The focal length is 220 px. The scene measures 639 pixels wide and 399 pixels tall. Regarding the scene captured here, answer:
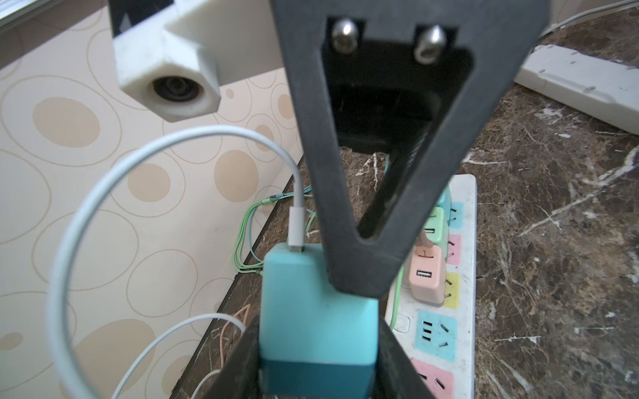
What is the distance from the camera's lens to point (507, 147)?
0.313 metres

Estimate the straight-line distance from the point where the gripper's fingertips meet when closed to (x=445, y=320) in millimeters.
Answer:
182

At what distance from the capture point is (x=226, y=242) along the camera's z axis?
462 millimetres

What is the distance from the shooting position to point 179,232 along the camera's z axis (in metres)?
0.395

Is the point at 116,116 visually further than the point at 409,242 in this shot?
Yes

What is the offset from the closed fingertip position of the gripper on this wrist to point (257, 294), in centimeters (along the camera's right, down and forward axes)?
(-10.2, 10.3, 29.2)

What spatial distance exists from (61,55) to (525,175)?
59.9 cm

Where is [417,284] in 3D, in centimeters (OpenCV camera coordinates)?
(9.1, 7.2, 20.1)

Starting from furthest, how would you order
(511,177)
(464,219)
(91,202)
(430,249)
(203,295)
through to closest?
(203,295)
(511,177)
(464,219)
(430,249)
(91,202)

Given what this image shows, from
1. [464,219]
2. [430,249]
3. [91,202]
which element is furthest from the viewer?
[464,219]

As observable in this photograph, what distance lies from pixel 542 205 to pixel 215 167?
1.635 feet

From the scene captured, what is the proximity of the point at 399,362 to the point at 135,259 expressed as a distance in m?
0.417

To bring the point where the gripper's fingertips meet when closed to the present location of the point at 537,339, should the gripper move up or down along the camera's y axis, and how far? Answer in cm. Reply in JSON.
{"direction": "down", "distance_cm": 6.5}

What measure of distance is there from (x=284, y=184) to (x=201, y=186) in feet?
0.671

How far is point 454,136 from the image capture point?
0.183 ft

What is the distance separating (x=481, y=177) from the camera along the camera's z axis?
12.06 inches

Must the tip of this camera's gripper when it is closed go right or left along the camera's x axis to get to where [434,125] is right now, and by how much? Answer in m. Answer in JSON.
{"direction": "right", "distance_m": 0.032}

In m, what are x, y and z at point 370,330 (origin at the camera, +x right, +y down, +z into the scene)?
(0.018, 0.040, 0.073)

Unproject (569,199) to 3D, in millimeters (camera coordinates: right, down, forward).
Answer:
(275, 0, 243)

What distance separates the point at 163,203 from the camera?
0.376 m

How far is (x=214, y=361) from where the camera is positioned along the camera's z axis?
1.152 ft

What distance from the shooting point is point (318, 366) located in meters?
0.073

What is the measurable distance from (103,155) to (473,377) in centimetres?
49.5

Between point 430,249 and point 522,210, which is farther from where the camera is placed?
point 522,210

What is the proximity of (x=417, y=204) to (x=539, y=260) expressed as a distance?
265 millimetres

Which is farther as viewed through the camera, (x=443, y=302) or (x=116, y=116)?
(x=116, y=116)

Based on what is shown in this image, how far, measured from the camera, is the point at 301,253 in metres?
0.078
